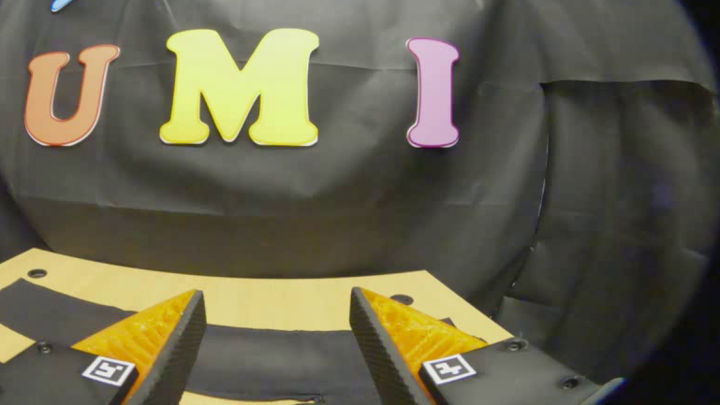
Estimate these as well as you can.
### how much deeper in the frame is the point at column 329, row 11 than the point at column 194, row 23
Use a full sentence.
The distance from the camera to the point at column 329, row 11 exceeds that to the point at column 194, row 23 by 85 millimeters.

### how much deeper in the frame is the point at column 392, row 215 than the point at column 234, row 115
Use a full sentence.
The distance from the camera to the point at column 392, row 215 exceeds that to the point at column 234, row 115 by 191 millimeters.

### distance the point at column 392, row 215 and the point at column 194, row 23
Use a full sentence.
Measured in 3D, the distance from the point at column 392, row 215 to the point at column 194, row 23 is 726 millimeters.

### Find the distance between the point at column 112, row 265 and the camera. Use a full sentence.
The camera sees the point at column 112, row 265 at a depth of 523 millimeters.

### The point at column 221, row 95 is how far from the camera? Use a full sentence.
Measured from the camera, the point at column 221, row 95 is 567 millimeters away.

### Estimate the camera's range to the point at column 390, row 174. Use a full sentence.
Seen from the camera, the point at column 390, row 174 lies at a depth of 743 millimeters.

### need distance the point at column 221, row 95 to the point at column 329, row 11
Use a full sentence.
The real-world distance between the point at column 221, row 95 and the point at column 329, row 11 is approximately 351 millimeters.

